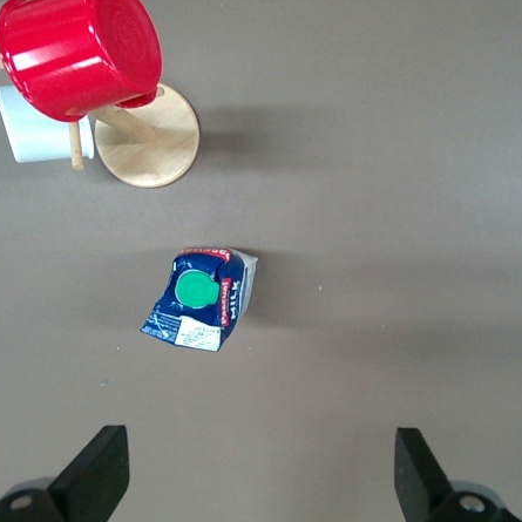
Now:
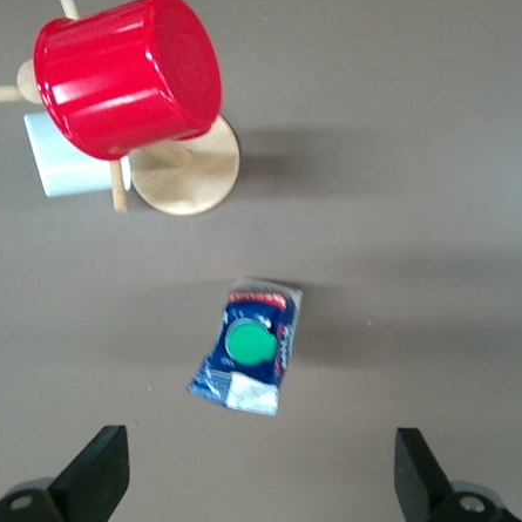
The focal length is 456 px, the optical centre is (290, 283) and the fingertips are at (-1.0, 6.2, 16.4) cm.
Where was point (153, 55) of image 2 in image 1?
[94, 29]
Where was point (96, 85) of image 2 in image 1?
[49, 53]
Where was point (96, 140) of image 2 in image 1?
[52, 102]
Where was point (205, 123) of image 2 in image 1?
[147, 89]
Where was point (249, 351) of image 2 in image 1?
[195, 296]
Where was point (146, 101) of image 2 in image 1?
[91, 68]
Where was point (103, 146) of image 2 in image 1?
[59, 108]
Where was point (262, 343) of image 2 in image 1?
[207, 289]
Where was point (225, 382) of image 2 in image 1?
[175, 325]
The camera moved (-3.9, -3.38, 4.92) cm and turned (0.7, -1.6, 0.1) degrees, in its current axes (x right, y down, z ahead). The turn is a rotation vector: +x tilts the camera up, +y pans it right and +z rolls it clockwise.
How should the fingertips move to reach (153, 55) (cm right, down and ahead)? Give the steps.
Same point in image 1: (94, 29)
Lens distortion: small
Corrected for the turn = (94, 29) rotated by (-0.7, 1.6, -0.1) degrees = (110, 39)
Shift in x = 110 - 153 = -43 px
Pixels from centre = 110 - 290 = -180 px
Depth = (focal length · move right - pixels from centre · move ahead) / shift = (456 · (-3.9) - (-180) · 4.92) / (-43) = (-1778.4 - (-885.6)) / (-43) = -892.8 / (-43) = 20.8 cm
Right of the camera = (x - centre x) · depth / focal length = (153 - 290) · 20.8 / 456 = -6.2 cm
Down from the camera = (y - centre y) · depth / focal length = (55 - 283) · 20.8 / 456 = -10.4 cm
From the fingertips = (right, down, depth) - fingertips = (-6.2, -10.4, 20.8) - (-1.0, 6.2, 16.4) = (-5.2, -16.6, 4.4) cm
If I closed now, would that point be between the fingertips? no
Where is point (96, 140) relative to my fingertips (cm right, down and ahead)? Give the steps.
Same point in image 1: (52, 102)
Lens distortion: small
Corrected for the turn = (52, 102) rotated by (-0.7, 1.6, -0.1) degrees = (69, 111)
Shift in y = 111 - 140 = -29 px
Pixels from centre = 111 - 283 = -172 px
Depth = (focal length · move down - pixels from centre · move ahead) / shift = (456 · (-3.38) - (-172) · 4.92) / (-29) = (-1541.28 - (-846.24)) / (-29) = -695.04 / (-29) = 24.0 cm
Right of the camera = (x - centre x) · depth / focal length = (96 - 290) · 24.0 / 456 = -10.2 cm
Down from the camera = (y - centre y) · depth / focal length = (140 - 283) · 24.0 / 456 = -7.5 cm
From the fingertips = (right, down, depth) - fingertips = (-10.2, -7.5, 24.0) - (-1.0, 6.2, 16.4) = (-9.2, -13.7, 7.6) cm
If I closed now, would that point be between the fingertips? no
